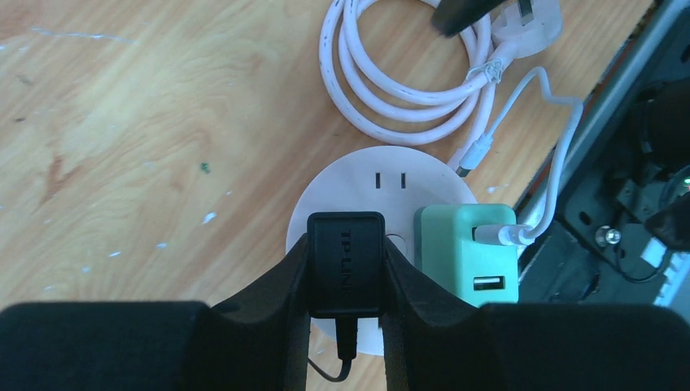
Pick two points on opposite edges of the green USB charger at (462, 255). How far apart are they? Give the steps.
Real span ≈ 4.2 cm
Edge pixels: (415, 256), (516, 254)
Apparent span = √((516 - 415)² + (256 - 254)²) = 101 px
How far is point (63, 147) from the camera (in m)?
0.16
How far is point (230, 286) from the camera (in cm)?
18.1
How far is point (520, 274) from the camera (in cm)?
22.2
